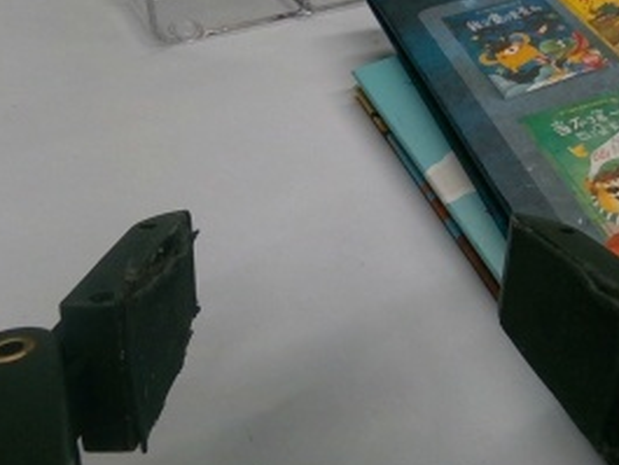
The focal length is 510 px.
Query: Please report the distance between the lens and the surface at <22, 274>. (in cm) A rough figure will do.
Result: 15 cm
Query: Please report the distance between the lens and the surface at <10, 225>. (in cm) A rough figure will do.
Result: 16 cm
Query: Please report the distance between the lens and the surface at <87, 232>. (in cm) A rough figure will do.
Result: 17 cm
